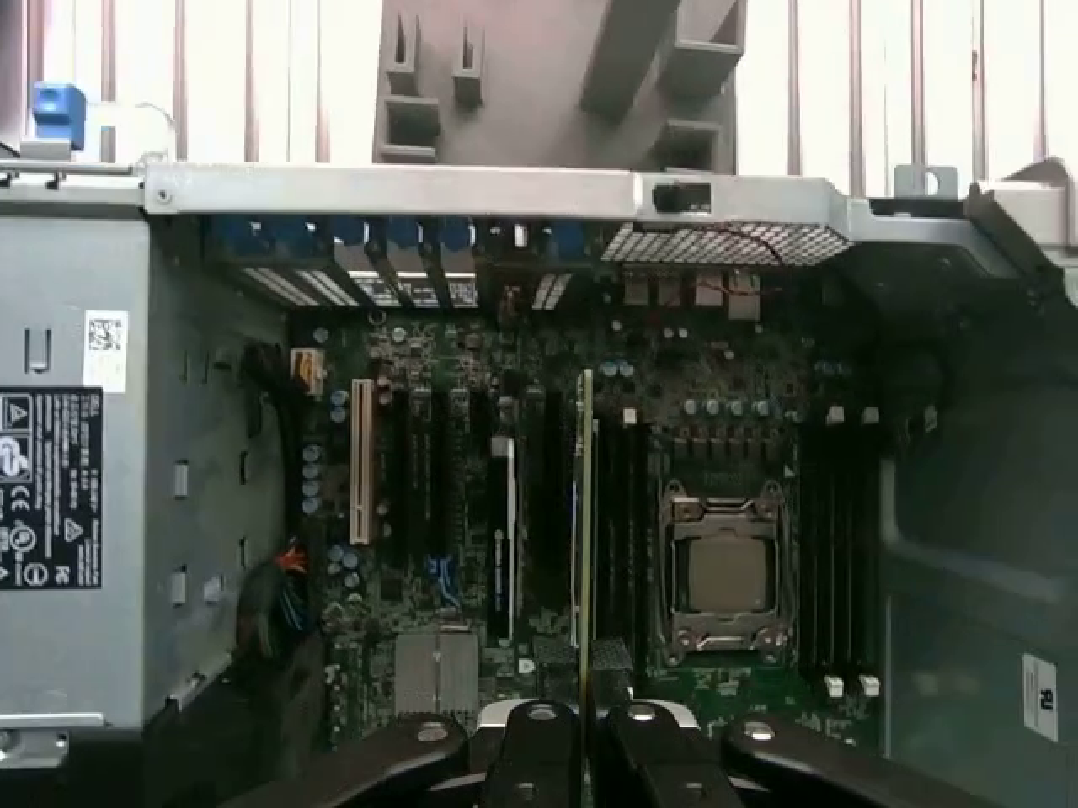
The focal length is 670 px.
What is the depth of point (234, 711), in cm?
23.8
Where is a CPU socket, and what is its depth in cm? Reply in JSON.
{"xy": [725, 556], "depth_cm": 36.5}
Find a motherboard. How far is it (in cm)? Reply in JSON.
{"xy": [560, 504], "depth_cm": 36.6}
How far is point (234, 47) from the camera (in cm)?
37.8
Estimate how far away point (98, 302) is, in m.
0.212
